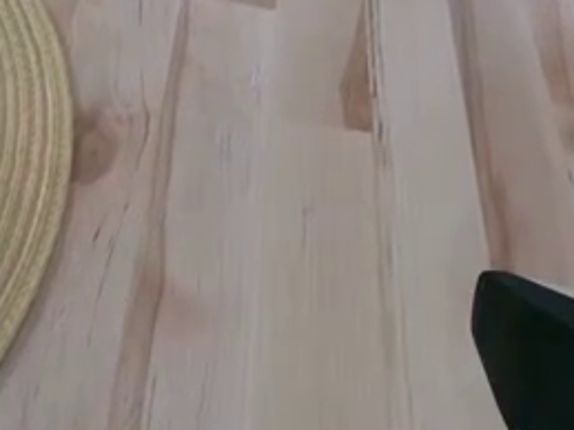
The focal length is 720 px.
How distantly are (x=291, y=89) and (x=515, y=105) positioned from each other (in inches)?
4.26

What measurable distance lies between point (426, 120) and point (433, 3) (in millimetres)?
84

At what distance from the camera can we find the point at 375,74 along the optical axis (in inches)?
13.00

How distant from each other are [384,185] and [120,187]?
0.106m

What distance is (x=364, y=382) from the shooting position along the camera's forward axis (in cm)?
24.4

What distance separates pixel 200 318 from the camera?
238 millimetres

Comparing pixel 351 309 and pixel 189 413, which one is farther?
pixel 351 309

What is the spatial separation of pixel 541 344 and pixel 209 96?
217 mm

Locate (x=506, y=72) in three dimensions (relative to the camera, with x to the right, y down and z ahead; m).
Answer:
(0.103, -0.069, 0.357)

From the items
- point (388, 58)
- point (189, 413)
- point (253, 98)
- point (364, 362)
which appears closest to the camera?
point (189, 413)

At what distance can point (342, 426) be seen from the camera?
23.3 centimetres

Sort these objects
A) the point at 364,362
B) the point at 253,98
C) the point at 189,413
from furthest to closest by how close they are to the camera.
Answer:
the point at 253,98
the point at 364,362
the point at 189,413

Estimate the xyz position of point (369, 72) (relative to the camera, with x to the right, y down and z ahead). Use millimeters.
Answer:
(36, -65, 330)

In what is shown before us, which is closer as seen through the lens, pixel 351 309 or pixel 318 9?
pixel 351 309

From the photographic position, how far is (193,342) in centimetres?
23.3

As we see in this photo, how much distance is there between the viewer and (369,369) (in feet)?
0.811

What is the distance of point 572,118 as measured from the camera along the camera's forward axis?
1.155 ft

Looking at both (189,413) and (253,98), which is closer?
(189,413)

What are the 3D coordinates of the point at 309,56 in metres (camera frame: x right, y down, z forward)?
(0.009, -0.071, 0.324)

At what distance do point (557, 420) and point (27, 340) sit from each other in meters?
0.167

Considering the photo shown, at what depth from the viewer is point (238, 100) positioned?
0.976ft

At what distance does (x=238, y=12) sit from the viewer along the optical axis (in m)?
0.328

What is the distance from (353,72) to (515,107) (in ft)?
0.254
